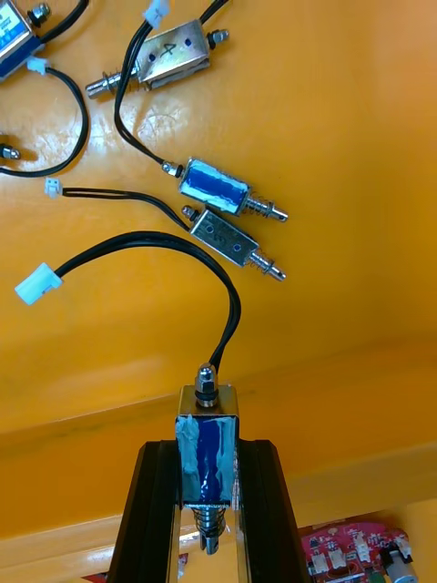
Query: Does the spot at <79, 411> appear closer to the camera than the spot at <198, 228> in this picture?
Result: No.
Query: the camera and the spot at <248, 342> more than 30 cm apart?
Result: No.
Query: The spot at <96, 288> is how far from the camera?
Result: About 18.2 cm.
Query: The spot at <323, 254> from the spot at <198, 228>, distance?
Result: About 6.6 cm.
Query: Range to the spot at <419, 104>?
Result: About 16.1 cm.
